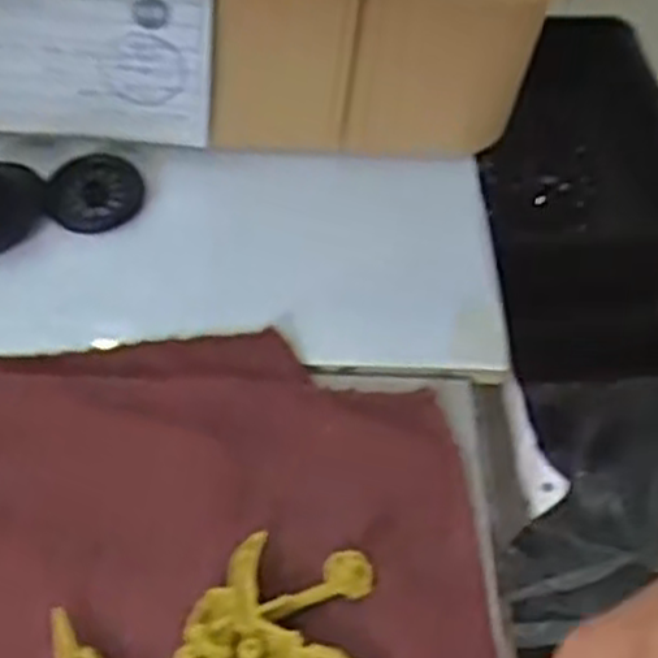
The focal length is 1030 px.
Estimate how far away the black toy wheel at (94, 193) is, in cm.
40.0
